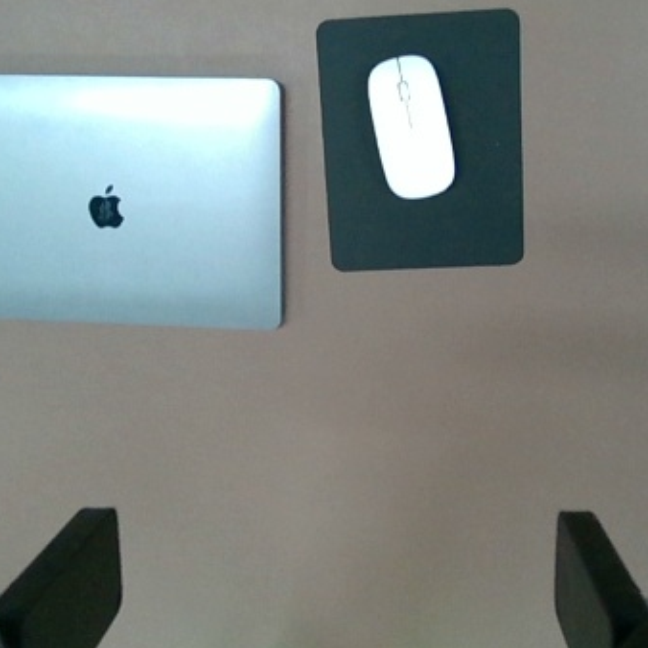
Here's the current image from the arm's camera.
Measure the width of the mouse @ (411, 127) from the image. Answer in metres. 0.060 m.
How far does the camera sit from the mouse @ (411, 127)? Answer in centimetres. 59.1 cm.
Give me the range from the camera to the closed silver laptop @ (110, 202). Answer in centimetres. 63.4 cm.
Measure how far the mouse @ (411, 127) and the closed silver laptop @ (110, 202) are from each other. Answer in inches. 10.4 in.
